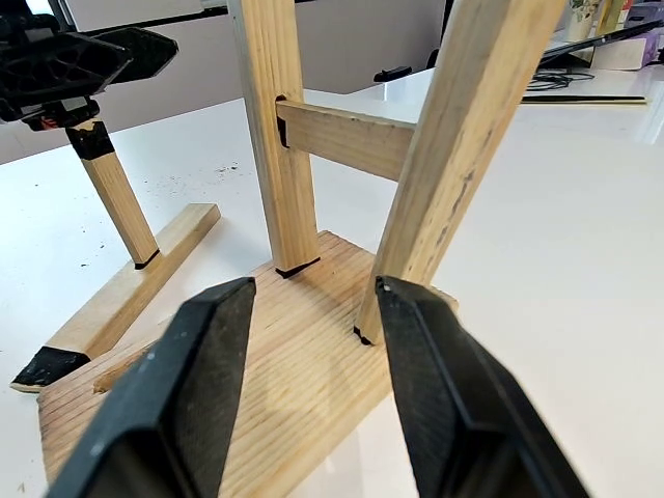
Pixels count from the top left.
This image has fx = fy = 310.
how far apart the point at (601, 48) and the point at (406, 273)
A) 203 centimetres
B) 56 centimetres
C) 132 centimetres
D) 86 centimetres
=> D)
How big is the depth gap between the point at (176, 260) and the point at (86, 106)?
A) 10 centimetres
B) 19 centimetres
=> A)
Measure how much further back the point at (601, 48) is relative to the point at (174, 233).
A) 17 centimetres
B) 5 centimetres
C) 31 centimetres
D) 9 centimetres
=> C)
Can you tell how far the point at (92, 122) is from the camera?
A) 21 centimetres
B) 36 centimetres
=> A)
I need to know which of the point at (406, 273) and the point at (279, 206) is farther from the camera.
A) the point at (406, 273)
B) the point at (279, 206)
=> B)
How far is the point at (279, 206) to the point at (92, 122)?
A) 24 centimetres
B) 14 centimetres
C) 8 centimetres
=> B)
